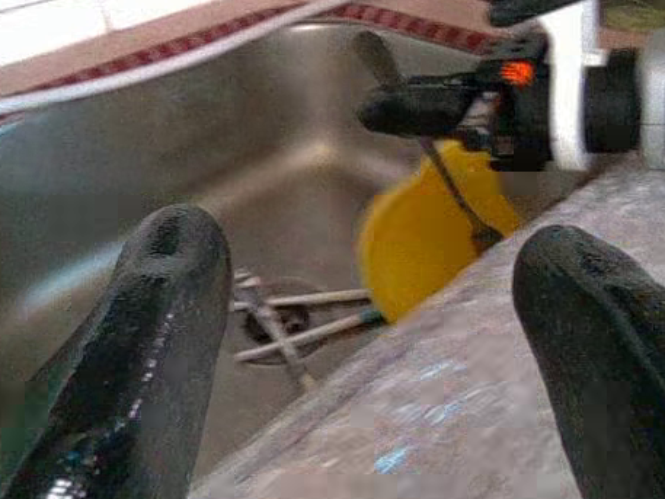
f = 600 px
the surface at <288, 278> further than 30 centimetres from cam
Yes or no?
Yes.

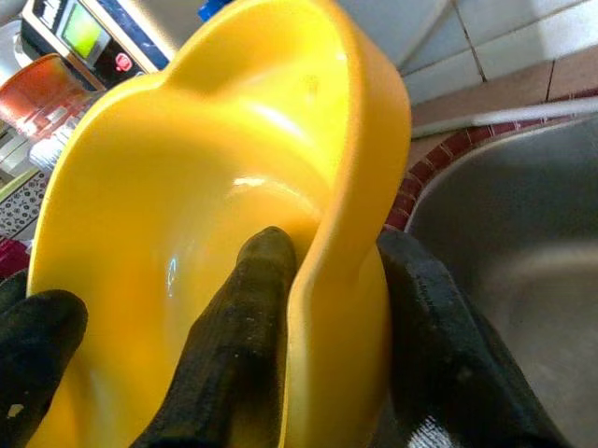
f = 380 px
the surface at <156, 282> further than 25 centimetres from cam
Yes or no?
No.

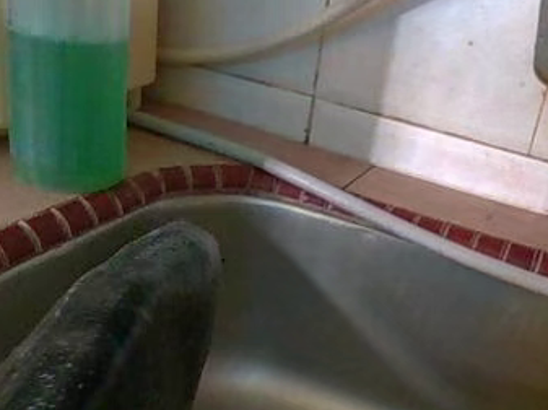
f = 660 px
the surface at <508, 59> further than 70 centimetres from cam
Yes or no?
No.

